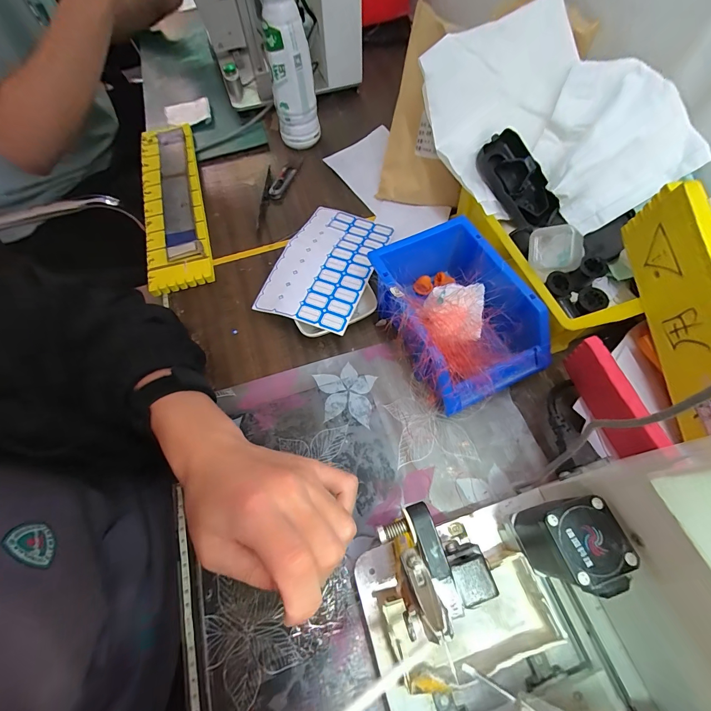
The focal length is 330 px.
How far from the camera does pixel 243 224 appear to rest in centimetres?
48.7

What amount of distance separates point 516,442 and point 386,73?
29.19 inches

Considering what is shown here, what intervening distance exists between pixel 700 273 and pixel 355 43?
42.01 inches

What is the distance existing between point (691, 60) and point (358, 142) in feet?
1.351

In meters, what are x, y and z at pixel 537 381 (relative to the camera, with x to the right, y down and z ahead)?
(0.199, 0.028, 0.364)

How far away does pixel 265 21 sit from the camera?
43.9 cm

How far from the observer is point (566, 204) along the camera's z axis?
37.8 cm

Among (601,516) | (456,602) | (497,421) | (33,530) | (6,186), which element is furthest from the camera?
(6,186)

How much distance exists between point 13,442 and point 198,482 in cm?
14.4

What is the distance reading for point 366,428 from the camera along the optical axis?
13.55 inches

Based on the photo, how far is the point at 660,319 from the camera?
29.2 cm

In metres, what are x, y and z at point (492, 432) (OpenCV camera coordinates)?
(0.139, 0.078, 0.338)

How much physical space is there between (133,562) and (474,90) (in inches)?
25.59

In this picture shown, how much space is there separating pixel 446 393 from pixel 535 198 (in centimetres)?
28.3

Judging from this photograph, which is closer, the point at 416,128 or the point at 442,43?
the point at 442,43

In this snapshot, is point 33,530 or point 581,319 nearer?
point 33,530

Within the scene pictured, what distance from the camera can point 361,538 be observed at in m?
0.299

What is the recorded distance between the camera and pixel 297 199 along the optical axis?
20.58 inches

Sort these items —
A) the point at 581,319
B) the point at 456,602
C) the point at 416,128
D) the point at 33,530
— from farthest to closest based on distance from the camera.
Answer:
the point at 416,128 → the point at 581,319 → the point at 33,530 → the point at 456,602

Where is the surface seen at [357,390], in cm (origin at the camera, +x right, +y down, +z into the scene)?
(0.2, 3.8, 36.3)

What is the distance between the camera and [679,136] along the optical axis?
336 millimetres

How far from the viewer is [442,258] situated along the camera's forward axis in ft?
1.310

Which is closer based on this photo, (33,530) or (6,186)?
(33,530)
